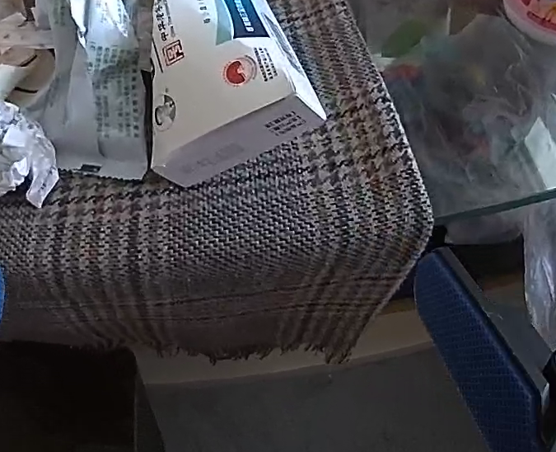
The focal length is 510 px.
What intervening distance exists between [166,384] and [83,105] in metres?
0.405

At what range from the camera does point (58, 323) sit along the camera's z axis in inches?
10.17

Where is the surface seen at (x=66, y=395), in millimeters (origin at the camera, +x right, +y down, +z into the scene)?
(-139, 124, 317)

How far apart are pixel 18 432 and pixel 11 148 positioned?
0.719 feet

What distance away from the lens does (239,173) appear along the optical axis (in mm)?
222

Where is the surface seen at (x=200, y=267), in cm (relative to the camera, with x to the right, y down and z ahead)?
(-3.1, 1.7, 20.8)

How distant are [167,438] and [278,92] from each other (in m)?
0.458

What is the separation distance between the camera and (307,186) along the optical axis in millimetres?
219

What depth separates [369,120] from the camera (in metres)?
0.235

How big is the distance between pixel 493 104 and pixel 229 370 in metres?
0.364

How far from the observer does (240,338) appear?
30.3cm

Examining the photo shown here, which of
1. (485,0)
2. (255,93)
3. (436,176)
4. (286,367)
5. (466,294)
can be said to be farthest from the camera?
(286,367)

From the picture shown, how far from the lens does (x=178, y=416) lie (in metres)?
0.526

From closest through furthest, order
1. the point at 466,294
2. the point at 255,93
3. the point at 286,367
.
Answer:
the point at 466,294 < the point at 255,93 < the point at 286,367

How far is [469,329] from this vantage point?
0.093 metres

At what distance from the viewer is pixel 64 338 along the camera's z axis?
0.293m

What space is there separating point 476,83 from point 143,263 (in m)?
0.198

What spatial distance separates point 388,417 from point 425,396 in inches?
1.92

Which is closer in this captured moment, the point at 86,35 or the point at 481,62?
the point at 86,35

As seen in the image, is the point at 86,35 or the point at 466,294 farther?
the point at 86,35

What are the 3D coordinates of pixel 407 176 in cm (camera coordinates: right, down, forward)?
(5.7, -2.0, 21.9)

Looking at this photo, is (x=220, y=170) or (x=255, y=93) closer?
(x=255, y=93)

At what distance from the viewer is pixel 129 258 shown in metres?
0.202
